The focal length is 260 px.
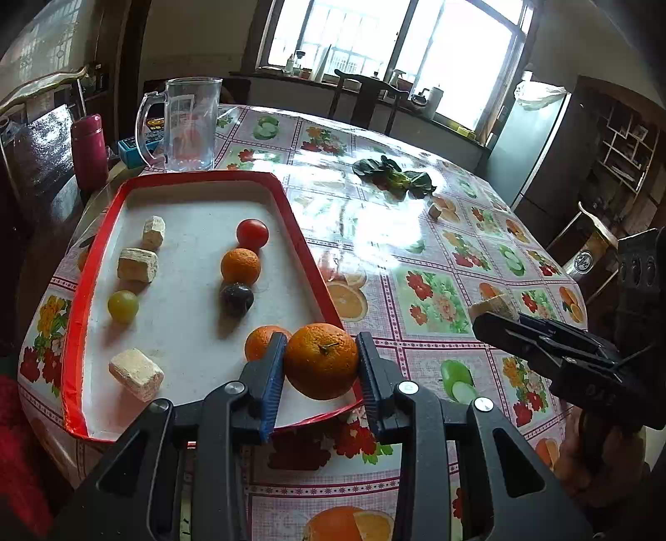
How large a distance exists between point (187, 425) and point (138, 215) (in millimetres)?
278

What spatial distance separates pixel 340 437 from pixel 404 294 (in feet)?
0.553

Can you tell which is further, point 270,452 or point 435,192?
point 435,192

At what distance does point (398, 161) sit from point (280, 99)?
1244 millimetres

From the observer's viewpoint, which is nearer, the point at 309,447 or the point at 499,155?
the point at 309,447

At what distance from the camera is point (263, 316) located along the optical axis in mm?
205

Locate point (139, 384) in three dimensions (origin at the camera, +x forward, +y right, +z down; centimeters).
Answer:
(11.3, -10.7, 6.6)

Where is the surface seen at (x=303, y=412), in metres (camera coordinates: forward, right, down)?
(0.159, -0.012, 0.097)

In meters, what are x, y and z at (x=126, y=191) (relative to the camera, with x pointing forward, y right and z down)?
(0.242, -0.244, -0.102)

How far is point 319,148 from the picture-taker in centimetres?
47.0

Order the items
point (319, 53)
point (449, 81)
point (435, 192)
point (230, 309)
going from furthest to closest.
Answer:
1. point (449, 81)
2. point (319, 53)
3. point (435, 192)
4. point (230, 309)

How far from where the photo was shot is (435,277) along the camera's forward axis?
0.306 m

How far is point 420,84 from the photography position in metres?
1.348

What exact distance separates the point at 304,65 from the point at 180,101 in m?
1.522

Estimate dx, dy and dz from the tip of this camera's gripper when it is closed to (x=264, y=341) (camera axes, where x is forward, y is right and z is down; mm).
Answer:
(27, -35, 9)

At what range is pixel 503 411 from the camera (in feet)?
0.612

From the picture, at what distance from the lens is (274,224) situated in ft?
0.956

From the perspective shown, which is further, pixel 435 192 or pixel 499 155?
pixel 499 155

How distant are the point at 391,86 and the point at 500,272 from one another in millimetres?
1411

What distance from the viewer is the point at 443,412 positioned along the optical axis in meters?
0.069

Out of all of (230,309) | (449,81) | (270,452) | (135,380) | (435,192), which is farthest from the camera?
(449,81)

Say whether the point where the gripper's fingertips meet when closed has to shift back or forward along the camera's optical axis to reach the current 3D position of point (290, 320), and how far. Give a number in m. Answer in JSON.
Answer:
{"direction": "forward", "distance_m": 0.079}

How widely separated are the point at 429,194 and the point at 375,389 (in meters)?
0.497

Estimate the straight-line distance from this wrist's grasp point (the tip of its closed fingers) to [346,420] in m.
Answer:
0.081

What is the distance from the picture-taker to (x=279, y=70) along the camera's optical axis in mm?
1227

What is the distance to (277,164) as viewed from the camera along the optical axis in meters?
0.410

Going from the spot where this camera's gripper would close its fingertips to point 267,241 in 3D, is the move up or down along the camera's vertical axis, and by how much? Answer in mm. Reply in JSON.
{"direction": "up", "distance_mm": 66}
